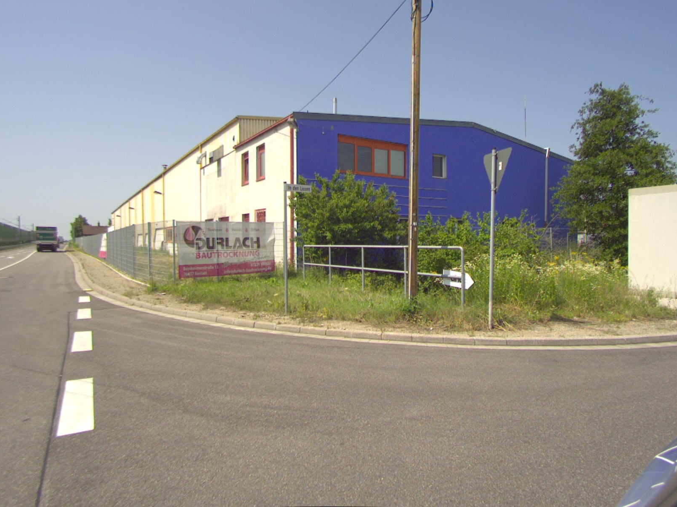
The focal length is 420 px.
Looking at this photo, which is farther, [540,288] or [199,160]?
[199,160]

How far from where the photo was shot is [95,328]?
748 cm

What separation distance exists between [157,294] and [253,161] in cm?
1095

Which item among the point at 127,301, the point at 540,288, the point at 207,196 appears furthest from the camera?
the point at 207,196

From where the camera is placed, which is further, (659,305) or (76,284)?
(76,284)

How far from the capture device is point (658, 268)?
11.4 metres

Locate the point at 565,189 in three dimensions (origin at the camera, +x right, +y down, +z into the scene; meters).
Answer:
(12.89, -3.53, 24.06)

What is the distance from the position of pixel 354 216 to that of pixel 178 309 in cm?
857

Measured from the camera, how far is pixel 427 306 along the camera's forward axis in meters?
8.13

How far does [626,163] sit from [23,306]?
96.2 ft

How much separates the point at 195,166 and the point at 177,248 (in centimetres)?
2006

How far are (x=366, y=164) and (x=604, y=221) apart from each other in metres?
12.9

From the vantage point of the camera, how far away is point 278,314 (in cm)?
845

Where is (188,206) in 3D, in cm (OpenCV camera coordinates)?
(-1213, -366, 3361)

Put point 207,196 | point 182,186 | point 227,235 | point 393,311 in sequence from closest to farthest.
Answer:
point 393,311, point 227,235, point 207,196, point 182,186

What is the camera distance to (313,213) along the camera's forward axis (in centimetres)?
1559

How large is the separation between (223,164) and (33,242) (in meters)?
51.3

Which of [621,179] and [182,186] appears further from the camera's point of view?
[182,186]

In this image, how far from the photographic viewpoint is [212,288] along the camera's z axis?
11.8 m

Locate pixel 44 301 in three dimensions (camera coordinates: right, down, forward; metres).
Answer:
(-7.75, 1.23, 10.95)

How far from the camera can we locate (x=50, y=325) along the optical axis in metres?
7.77

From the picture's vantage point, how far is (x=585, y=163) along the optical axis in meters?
23.3

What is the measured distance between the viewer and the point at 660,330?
24.0 feet
